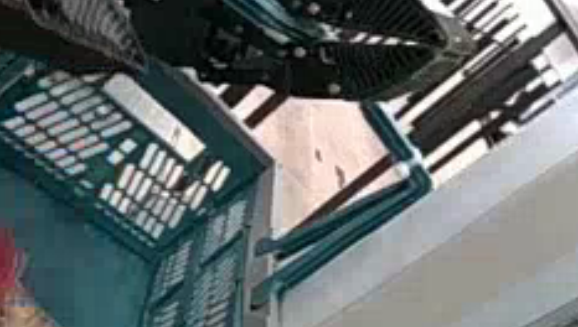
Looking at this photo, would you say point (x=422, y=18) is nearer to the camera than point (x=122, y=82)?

yes

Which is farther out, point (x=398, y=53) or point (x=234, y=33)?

point (x=234, y=33)

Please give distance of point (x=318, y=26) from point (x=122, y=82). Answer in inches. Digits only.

8.1

